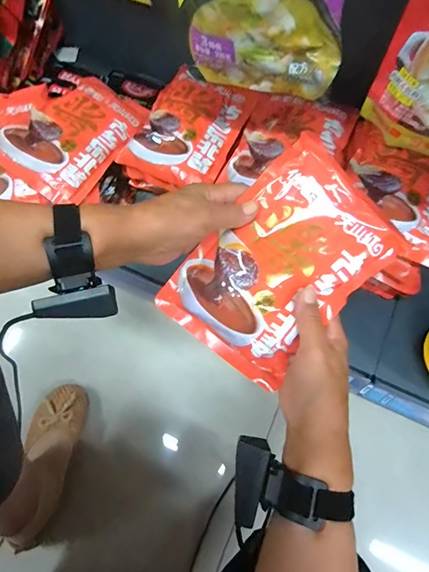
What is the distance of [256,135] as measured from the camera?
1.793ft

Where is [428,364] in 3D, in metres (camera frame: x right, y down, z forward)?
(0.298, 0.109, 0.501)

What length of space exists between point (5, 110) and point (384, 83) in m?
0.569

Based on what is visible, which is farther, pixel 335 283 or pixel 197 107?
pixel 197 107

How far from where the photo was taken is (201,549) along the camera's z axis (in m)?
0.593

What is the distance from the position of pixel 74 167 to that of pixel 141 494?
55.9cm

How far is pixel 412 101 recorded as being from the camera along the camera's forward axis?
329mm

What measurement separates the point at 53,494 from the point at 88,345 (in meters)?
0.244

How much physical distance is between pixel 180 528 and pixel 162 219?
0.543 meters

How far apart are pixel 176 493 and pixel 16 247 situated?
52.8cm

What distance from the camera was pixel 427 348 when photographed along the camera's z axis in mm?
507

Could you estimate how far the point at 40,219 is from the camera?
0.953ft

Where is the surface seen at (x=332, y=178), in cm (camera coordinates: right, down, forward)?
(11.9, -10.9, 36.5)

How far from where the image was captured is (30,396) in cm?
64.9

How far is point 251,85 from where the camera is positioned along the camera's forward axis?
0.453 meters

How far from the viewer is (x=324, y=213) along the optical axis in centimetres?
36.7

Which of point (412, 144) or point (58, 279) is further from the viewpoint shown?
point (412, 144)

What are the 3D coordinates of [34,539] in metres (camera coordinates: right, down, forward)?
(-0.280, 0.392, 0.559)

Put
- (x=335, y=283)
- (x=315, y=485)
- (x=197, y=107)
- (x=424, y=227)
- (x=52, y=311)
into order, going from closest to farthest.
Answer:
1. (x=315, y=485)
2. (x=52, y=311)
3. (x=335, y=283)
4. (x=424, y=227)
5. (x=197, y=107)

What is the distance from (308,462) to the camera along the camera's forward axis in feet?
0.993

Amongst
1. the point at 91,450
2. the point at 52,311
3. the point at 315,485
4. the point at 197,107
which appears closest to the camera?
the point at 315,485

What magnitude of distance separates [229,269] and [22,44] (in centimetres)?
61.5

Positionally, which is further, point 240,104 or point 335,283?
point 240,104
